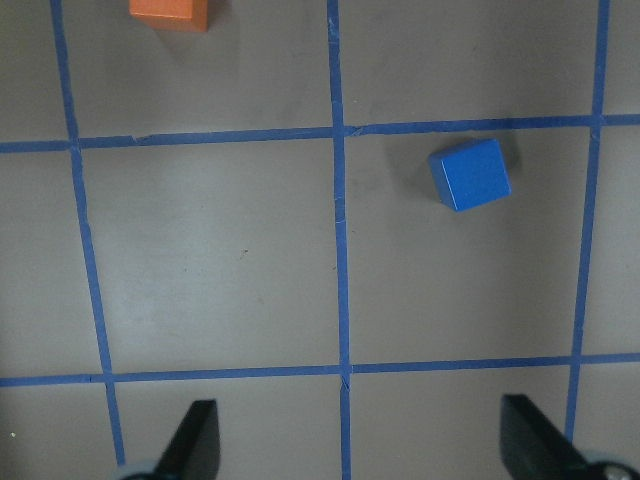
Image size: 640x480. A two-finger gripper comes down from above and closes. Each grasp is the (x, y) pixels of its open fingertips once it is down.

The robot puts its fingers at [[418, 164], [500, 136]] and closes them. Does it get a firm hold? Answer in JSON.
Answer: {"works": true}

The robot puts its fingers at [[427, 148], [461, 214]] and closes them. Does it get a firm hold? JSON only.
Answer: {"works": true}

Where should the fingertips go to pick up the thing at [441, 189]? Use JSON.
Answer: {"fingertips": [[446, 139], [479, 207]]}

